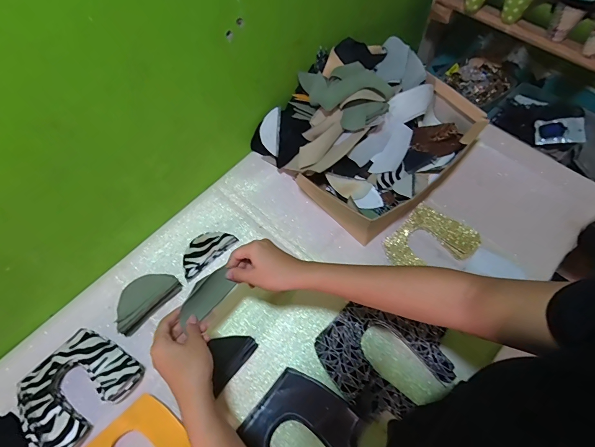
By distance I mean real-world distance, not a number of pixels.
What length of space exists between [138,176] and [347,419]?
508 mm

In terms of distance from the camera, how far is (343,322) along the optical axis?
55.2cm

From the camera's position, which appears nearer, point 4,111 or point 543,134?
point 4,111

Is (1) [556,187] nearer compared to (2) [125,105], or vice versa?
(2) [125,105]

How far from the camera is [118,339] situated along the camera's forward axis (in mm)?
587

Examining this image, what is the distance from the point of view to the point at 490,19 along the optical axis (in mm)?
749

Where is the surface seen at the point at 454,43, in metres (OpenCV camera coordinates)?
(0.524, -0.599, 1.108)

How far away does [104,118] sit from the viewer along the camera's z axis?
0.478 metres

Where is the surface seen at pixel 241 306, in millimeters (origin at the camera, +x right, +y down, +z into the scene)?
(-99, 147, 592)

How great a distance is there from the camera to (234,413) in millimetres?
532

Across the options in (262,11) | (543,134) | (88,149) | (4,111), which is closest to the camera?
(4,111)

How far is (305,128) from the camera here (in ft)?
2.243

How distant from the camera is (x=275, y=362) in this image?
55.6 cm

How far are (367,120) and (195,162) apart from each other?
1.122ft

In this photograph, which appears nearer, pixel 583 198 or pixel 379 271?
pixel 379 271

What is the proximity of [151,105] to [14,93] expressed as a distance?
0.581 feet

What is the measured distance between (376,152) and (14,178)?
593 mm

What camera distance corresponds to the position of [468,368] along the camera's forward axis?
1.751 feet

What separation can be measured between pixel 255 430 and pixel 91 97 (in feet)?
1.695

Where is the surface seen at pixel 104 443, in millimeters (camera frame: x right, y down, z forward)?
(-283, 323, 496)

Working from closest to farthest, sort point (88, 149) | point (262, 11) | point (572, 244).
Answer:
point (88, 149)
point (262, 11)
point (572, 244)

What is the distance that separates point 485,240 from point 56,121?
2.348ft

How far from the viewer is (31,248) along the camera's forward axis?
0.499m
